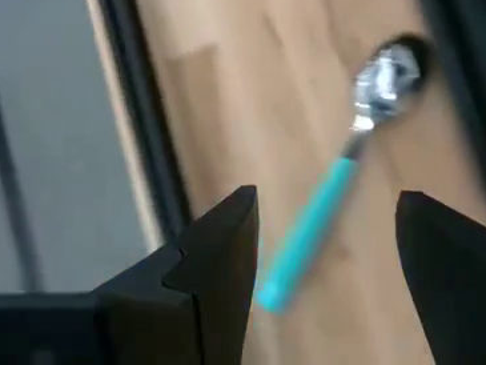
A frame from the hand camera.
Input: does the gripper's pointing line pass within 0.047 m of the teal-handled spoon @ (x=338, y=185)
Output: no
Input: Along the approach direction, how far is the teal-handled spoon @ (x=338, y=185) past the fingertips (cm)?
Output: roughly 13.4 cm
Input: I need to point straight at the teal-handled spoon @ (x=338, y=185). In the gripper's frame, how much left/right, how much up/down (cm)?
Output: 1.9 cm right, then 6.4 cm down
